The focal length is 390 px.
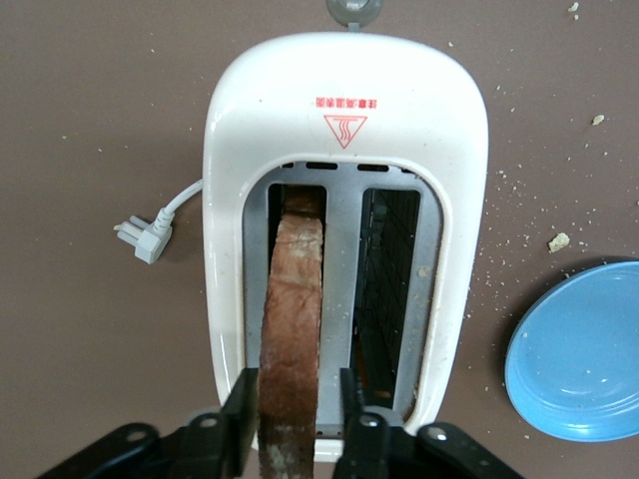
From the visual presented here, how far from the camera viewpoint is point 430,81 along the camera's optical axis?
0.151 metres

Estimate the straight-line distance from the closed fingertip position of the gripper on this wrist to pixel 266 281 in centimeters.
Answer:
5.1

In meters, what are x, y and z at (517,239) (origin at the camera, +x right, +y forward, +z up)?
(0.174, 0.343, 0.004)

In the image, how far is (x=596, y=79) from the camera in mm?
300

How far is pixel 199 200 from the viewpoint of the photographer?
0.330 m

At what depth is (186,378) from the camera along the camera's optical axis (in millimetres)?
392

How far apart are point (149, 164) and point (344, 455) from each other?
29.5cm

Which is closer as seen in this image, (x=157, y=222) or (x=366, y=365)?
(x=366, y=365)

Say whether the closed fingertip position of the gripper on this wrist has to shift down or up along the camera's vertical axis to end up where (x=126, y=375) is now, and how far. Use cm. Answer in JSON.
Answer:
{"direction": "down", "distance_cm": 7.2}

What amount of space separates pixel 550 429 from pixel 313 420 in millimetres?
381

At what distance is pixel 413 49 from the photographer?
151 mm

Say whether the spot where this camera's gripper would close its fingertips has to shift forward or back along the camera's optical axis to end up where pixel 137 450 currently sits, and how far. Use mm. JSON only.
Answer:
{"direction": "back", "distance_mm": 61}

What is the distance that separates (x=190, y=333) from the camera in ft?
1.227

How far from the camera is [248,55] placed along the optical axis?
15.4 cm

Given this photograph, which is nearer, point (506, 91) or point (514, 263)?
point (506, 91)

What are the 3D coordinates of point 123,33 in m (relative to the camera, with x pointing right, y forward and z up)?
(-0.149, 0.287, 0.158)

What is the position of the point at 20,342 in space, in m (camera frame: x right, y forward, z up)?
(-0.298, 0.378, -0.098)

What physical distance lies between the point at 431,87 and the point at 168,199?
0.250m

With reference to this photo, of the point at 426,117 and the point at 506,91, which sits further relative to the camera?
the point at 506,91

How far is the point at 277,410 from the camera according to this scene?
0.383ft

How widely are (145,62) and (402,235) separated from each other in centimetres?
24.6

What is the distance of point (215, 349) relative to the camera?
19.5 centimetres

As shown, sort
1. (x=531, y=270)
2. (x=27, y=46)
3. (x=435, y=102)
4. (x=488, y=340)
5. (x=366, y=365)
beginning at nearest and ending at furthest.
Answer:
1. (x=435, y=102)
2. (x=366, y=365)
3. (x=27, y=46)
4. (x=531, y=270)
5. (x=488, y=340)

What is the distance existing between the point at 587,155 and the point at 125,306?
16.97 inches

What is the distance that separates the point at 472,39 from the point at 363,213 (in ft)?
0.669

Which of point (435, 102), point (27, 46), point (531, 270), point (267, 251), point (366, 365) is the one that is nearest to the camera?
point (435, 102)

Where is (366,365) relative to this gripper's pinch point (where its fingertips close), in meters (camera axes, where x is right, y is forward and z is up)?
(0.035, 0.048, -0.005)
